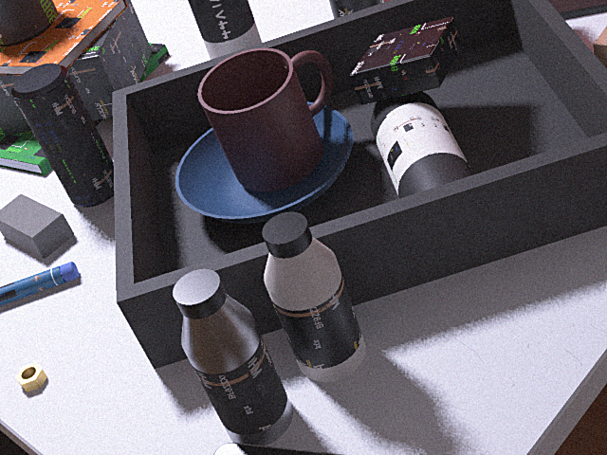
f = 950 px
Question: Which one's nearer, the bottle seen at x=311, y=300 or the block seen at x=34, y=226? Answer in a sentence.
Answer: Measured from the camera, the closer of the bottle seen at x=311, y=300 and the block seen at x=34, y=226 is the bottle.

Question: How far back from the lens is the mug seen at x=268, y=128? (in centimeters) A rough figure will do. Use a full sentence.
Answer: The distance between the camera and the mug seen at x=268, y=128 comes out to 78 centimeters.

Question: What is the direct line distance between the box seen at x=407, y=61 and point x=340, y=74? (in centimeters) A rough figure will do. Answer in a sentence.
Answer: The distance separating the box seen at x=407, y=61 and point x=340, y=74 is roughly 16 centimeters.

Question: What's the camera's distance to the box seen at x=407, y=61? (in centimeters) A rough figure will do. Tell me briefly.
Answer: The depth of the box seen at x=407, y=61 is 76 centimeters.

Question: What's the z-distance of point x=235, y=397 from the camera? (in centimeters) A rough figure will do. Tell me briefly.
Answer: In camera coordinates, point x=235, y=397 has a depth of 60 centimeters.

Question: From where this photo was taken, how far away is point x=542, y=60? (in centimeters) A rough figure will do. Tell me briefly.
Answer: The range from the camera to point x=542, y=60 is 85 centimeters.

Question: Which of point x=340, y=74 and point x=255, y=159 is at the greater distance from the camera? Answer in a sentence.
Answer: When point x=340, y=74 and point x=255, y=159 are compared by camera distance, the farther is point x=340, y=74.

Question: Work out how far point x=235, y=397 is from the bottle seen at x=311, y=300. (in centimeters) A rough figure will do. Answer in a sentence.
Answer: The Euclidean distance from point x=235, y=397 to the bottle seen at x=311, y=300 measures 8 centimeters.

